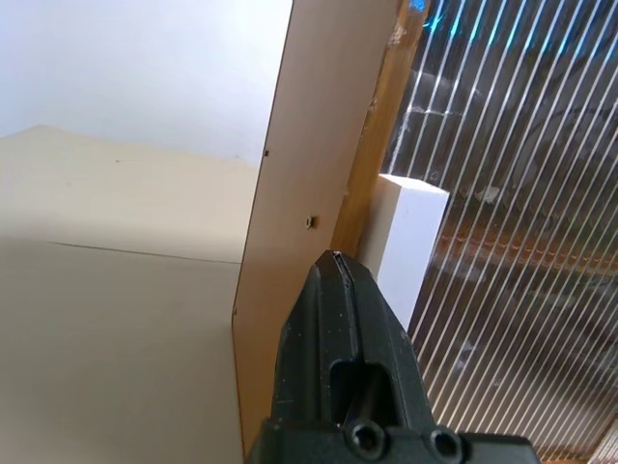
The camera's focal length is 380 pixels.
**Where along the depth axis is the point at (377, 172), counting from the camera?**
107 millimetres

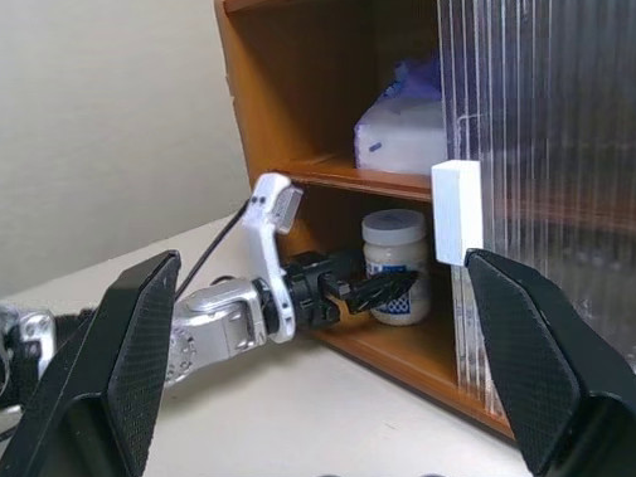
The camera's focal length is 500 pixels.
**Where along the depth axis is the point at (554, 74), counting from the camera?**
230 millimetres

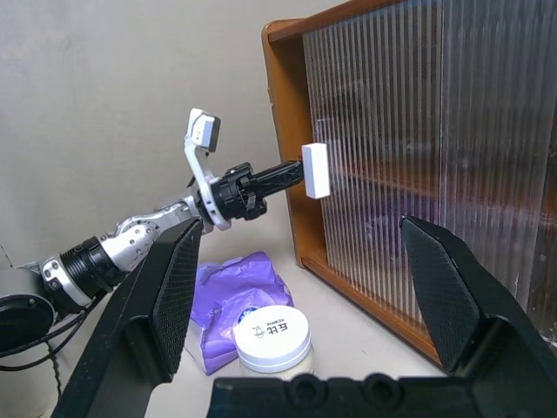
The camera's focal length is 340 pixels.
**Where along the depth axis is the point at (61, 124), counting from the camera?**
796 millimetres

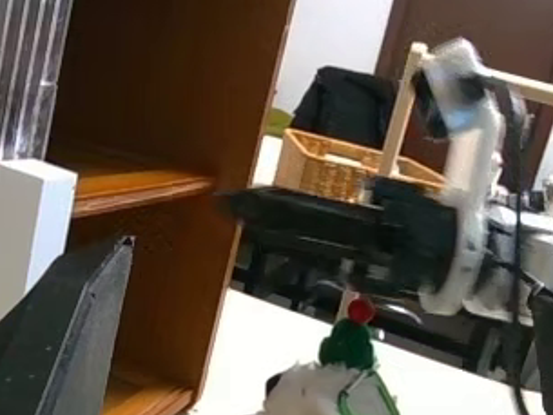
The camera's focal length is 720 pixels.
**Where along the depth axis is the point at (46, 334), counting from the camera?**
78 millimetres

